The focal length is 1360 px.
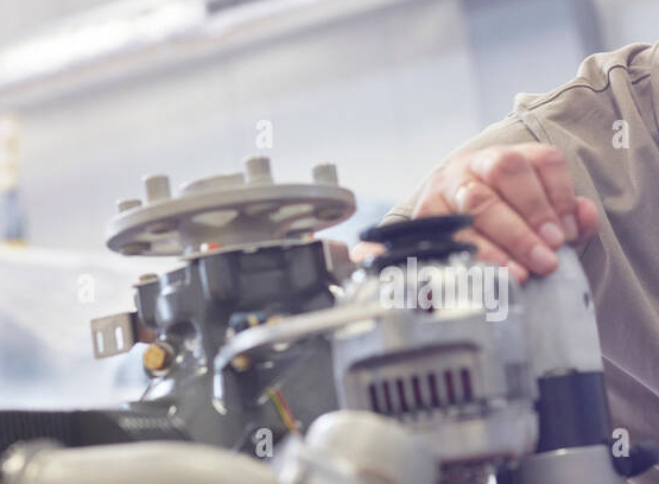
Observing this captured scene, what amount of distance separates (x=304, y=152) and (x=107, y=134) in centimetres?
97

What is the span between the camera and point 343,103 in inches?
210

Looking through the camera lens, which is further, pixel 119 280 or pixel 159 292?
pixel 119 280

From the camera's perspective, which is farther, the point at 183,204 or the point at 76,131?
the point at 76,131

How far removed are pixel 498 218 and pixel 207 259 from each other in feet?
0.58

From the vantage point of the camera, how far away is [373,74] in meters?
5.27

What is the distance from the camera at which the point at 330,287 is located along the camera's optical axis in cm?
86

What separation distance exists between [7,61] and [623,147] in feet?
13.3

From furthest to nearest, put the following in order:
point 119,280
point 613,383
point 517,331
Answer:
1. point 119,280
2. point 613,383
3. point 517,331

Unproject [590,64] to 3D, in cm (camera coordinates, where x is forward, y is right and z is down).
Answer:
(149, 29, -19)

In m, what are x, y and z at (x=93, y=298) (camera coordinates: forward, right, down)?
(4.18, -0.71, 0.17)

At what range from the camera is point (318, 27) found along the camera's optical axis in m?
5.41

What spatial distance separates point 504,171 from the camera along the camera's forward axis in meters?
0.87

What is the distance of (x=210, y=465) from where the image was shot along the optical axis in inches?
22.4

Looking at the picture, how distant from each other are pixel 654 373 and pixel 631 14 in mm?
3662

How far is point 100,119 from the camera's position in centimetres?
593

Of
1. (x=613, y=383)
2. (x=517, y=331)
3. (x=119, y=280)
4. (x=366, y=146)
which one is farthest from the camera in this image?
(x=366, y=146)

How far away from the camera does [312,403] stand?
0.78 meters

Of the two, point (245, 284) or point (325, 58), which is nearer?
point (245, 284)

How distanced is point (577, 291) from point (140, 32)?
4208 millimetres

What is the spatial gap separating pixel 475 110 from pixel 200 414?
427 centimetres

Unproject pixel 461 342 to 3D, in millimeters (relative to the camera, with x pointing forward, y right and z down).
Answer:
(703, 68, 52)

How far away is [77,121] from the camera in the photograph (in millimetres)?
5979
